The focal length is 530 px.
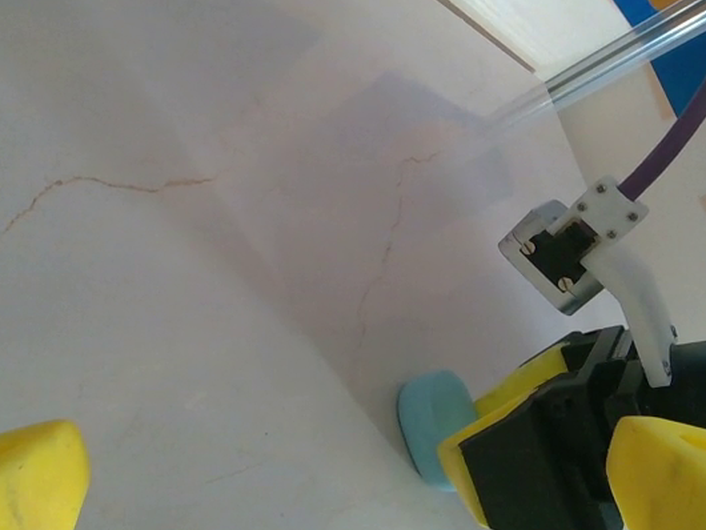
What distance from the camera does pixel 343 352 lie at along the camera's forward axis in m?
0.257

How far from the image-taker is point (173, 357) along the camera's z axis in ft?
0.623

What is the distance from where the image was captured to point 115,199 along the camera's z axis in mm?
194

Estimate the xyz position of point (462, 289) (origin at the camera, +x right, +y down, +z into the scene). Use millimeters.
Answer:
(76, 17, 368)

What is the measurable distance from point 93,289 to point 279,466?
0.097 metres

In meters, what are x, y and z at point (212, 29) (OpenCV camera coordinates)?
(-0.074, -0.124, 0.270)

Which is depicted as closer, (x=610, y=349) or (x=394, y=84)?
(x=610, y=349)

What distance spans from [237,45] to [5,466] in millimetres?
255

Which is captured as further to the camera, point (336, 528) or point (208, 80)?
point (208, 80)

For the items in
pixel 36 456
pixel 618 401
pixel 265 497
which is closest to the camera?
pixel 36 456

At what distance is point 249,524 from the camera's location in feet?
0.621

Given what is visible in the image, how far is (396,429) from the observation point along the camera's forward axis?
0.872 feet

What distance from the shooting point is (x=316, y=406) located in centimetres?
23.2

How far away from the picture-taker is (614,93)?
784 millimetres

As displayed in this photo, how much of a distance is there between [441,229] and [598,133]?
1.799 feet

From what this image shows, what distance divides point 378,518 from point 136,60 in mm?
230

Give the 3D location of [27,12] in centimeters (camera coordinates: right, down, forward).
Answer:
(-12.6, -9.7, 19.4)

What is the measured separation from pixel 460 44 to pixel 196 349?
48.0 cm

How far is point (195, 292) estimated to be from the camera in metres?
0.207

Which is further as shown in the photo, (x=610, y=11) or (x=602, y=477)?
(x=610, y=11)

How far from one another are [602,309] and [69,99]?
0.560 m

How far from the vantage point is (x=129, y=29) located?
22.8cm

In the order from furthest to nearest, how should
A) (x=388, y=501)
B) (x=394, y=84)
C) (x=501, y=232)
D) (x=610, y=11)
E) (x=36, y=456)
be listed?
(x=610, y=11)
(x=501, y=232)
(x=394, y=84)
(x=388, y=501)
(x=36, y=456)
